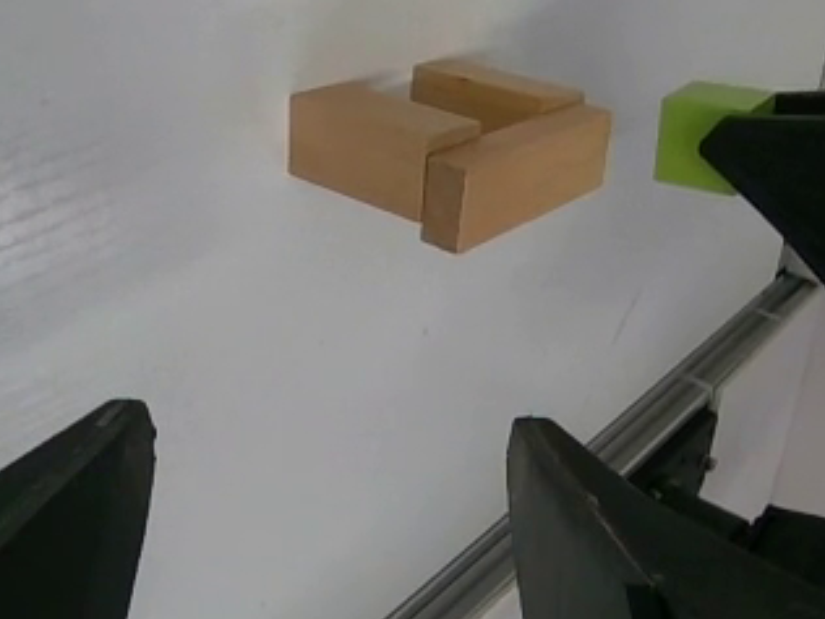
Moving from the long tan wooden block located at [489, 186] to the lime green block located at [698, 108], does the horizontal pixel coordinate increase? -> yes
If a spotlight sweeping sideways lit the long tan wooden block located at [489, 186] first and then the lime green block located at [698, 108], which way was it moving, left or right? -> right
